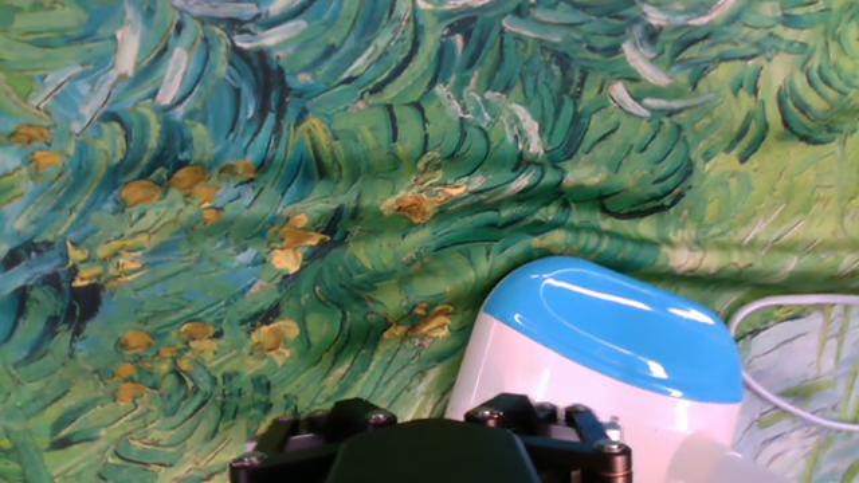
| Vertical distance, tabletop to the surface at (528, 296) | 19 mm |
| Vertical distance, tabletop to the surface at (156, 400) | 0 mm |
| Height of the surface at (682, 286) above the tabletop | 0 mm |
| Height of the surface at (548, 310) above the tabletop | 22 mm |
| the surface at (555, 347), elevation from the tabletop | 27 mm |
